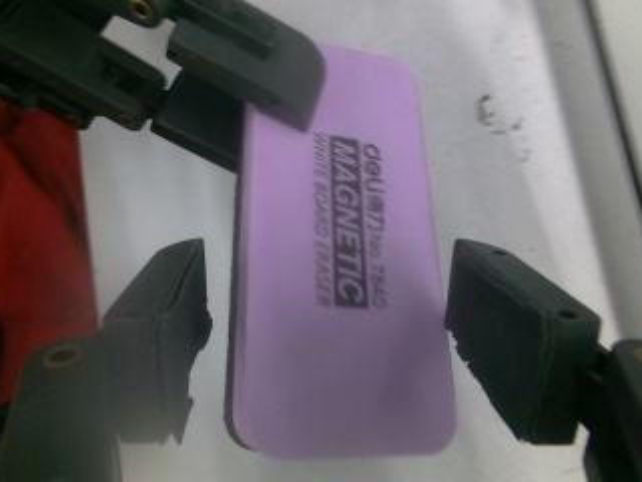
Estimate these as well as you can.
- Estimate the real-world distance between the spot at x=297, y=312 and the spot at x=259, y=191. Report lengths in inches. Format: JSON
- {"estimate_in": 1.2}
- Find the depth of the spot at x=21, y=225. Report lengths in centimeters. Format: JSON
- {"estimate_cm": 27.6}
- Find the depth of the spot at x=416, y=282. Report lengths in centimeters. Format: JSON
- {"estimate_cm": 11.4}
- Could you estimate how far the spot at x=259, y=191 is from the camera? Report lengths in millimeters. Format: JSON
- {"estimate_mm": 110}
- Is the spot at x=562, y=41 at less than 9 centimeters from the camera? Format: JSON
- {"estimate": false}
